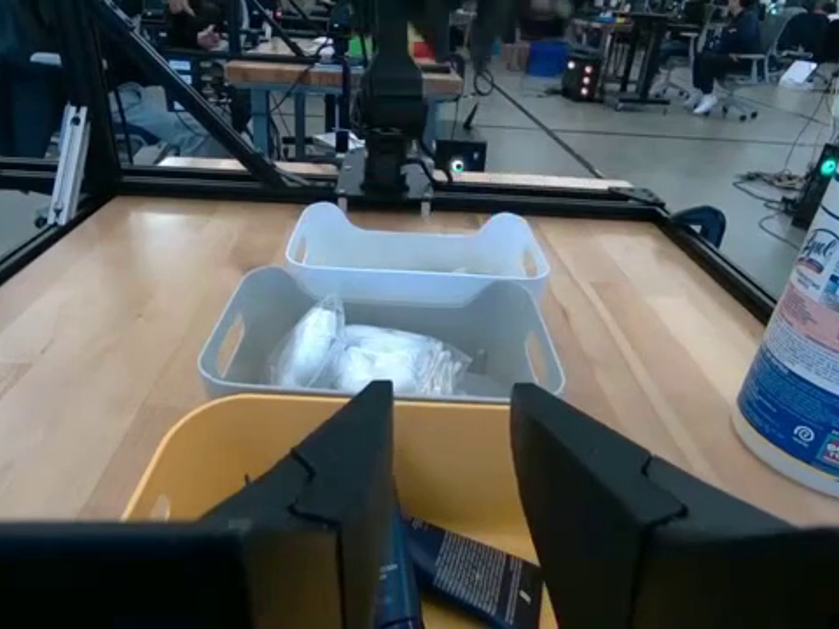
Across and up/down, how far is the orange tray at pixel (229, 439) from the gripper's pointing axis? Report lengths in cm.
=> left 9.5 cm, down 9.8 cm
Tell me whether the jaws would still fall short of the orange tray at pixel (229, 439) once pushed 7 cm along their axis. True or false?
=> true
